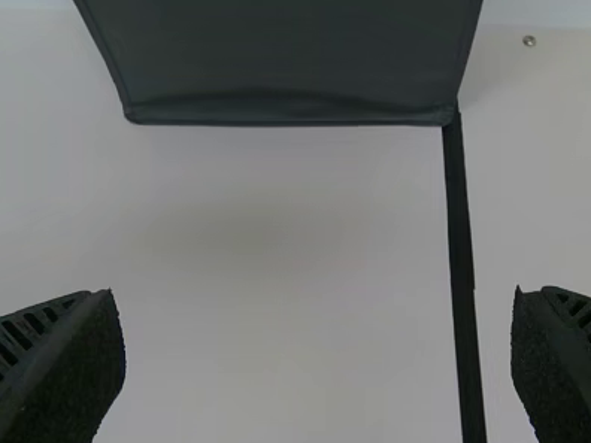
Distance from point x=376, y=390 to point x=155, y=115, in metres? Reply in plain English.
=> Around 0.306 metres, point to point.
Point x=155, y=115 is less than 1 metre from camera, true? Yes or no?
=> Yes.
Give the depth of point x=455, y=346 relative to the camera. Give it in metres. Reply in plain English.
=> That's 0.435 metres.
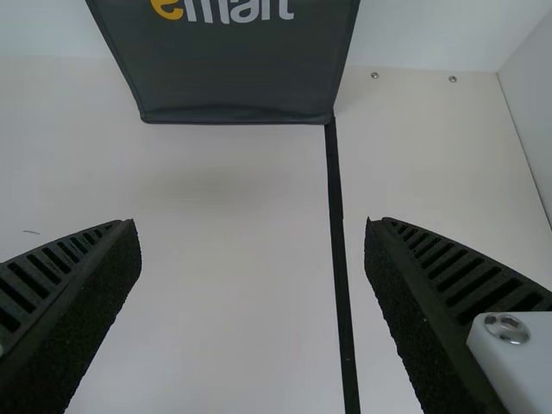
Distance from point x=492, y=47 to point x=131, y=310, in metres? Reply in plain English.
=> Around 0.684 metres, point to point.
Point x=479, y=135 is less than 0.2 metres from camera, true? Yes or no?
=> No.
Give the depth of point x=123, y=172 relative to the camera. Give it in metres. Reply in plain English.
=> That's 0.487 metres.
